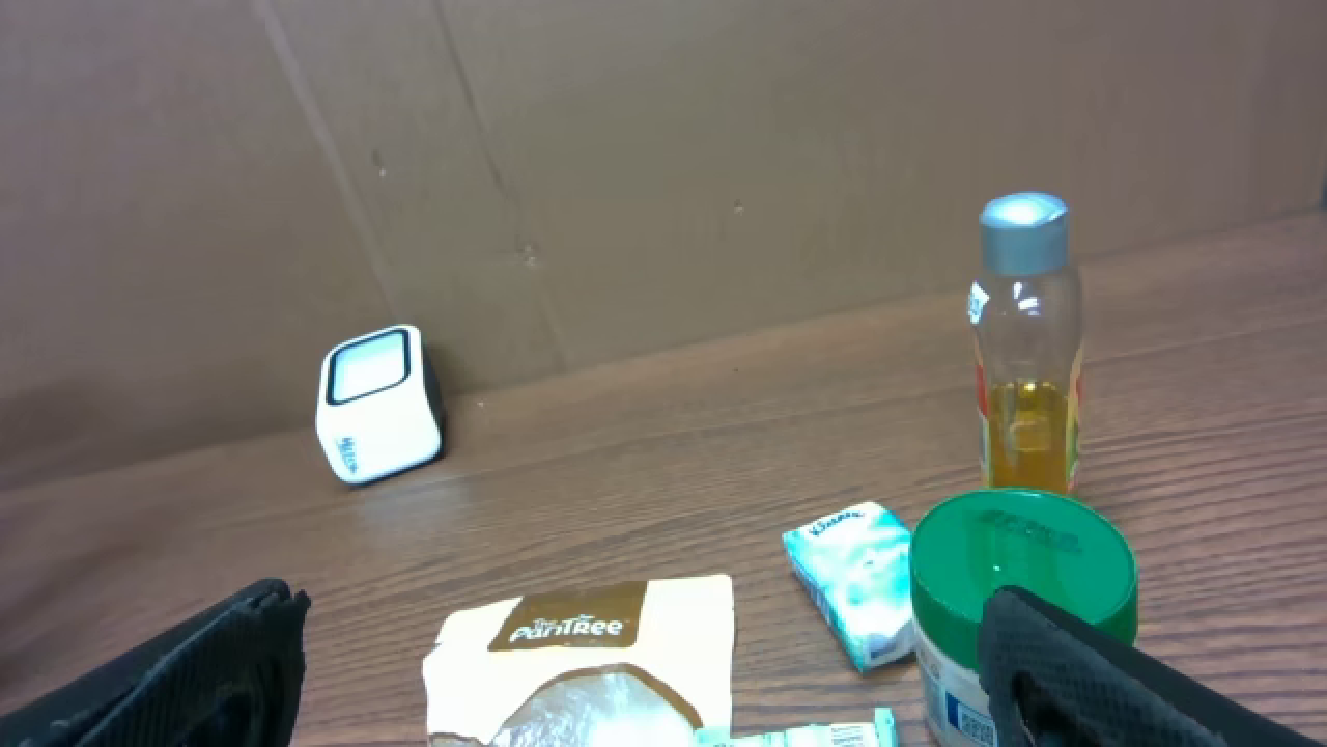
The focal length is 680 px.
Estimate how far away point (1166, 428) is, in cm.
36.8
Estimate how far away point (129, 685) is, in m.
0.065
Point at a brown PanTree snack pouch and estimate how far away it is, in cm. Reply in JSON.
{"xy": [591, 667], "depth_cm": 28.7}
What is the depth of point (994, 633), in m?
0.091
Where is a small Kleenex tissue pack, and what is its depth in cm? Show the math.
Position in the image: (851, 548)
Opposite edges: (834, 512), (897, 659)
Size in the image = √((897 − 834)² + (659 − 512)²) = 160 px
Actual size ≈ 7.6 cm
Distance from the camera = focal length × actual size / size in the image = 680 × 7.6 / 160 = 32.3 cm
